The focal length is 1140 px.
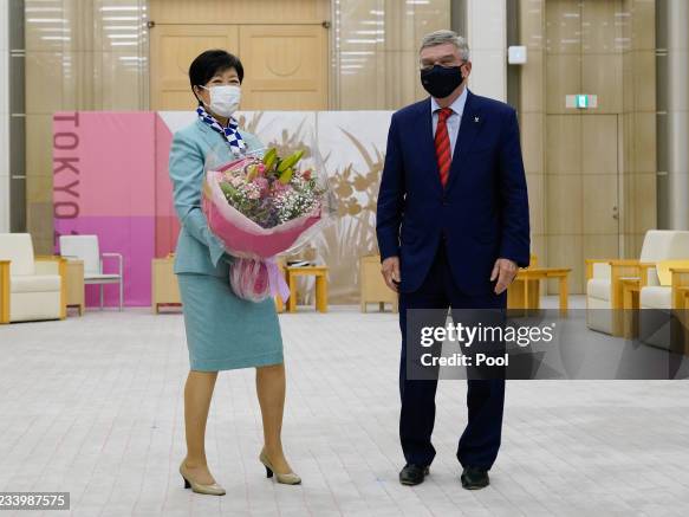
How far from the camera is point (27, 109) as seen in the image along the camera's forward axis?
16535 mm

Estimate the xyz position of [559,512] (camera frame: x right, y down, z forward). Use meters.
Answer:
(0.71, 0.84, 3.77)

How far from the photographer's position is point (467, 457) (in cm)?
418

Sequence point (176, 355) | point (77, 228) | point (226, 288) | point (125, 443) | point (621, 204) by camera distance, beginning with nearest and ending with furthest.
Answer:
1. point (226, 288)
2. point (125, 443)
3. point (176, 355)
4. point (77, 228)
5. point (621, 204)

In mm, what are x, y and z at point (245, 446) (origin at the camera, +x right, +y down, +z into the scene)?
(-437, 827, 4999)

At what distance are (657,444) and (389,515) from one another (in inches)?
70.5

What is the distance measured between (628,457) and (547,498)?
2.90 ft

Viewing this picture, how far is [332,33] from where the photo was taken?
17093 millimetres

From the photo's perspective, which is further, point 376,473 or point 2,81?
point 2,81

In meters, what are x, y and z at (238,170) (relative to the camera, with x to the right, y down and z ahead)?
(-0.36, -0.29, 3.81)

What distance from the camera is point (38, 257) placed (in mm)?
13576

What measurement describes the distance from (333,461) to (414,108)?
149cm

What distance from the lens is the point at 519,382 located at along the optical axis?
721 centimetres

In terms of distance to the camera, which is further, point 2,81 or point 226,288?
point 2,81

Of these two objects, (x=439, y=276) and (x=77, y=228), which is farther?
(x=77, y=228)

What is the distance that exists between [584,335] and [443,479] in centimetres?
642

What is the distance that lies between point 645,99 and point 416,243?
45.7 ft

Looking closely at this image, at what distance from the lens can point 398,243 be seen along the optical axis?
14.0ft

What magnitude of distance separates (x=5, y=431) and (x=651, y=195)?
1337cm

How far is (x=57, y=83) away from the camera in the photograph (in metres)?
16.6

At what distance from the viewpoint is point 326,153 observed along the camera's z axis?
49.1 feet

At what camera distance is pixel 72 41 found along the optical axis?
54.5ft

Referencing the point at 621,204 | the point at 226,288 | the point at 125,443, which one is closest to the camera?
the point at 226,288
